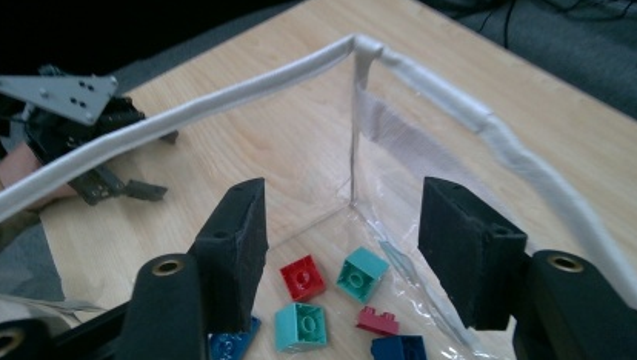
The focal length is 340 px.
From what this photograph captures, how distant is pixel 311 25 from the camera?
51.9cm

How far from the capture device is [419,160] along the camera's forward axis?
0.651 feet

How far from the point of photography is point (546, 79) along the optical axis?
0.42 metres

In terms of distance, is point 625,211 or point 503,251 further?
point 625,211

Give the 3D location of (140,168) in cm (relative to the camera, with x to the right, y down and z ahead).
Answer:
(-21.4, -1.4, 39.8)

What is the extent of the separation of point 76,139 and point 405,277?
33.8cm

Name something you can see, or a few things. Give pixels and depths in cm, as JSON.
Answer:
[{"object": "blue brick", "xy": [402, 348], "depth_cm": 25.1}, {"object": "red brick", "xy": [302, 276], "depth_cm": 29.9}, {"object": "teal brick", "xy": [362, 274], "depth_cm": 28.9}]

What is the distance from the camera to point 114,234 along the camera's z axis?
35.4cm

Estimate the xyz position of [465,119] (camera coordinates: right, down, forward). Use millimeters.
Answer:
(64, -27, 147)

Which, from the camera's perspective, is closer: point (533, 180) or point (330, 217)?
point (533, 180)

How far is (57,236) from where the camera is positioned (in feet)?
1.17

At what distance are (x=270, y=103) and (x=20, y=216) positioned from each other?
12.18 inches

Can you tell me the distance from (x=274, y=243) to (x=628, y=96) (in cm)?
150.5

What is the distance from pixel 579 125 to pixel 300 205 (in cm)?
33.1

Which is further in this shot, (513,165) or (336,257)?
(336,257)

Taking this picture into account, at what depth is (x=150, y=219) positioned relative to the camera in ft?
1.18

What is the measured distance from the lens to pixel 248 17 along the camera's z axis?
140.0cm

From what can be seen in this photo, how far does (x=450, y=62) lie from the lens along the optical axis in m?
0.45
